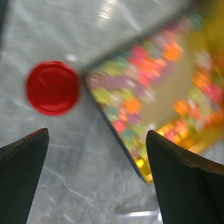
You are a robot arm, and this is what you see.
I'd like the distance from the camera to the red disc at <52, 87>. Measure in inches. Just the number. 8.2
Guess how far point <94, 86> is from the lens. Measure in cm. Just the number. 22.2
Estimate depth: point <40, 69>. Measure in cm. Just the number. 20.2
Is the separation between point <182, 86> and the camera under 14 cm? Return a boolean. false
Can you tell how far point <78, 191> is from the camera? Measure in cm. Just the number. 28.0
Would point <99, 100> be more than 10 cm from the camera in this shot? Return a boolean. true
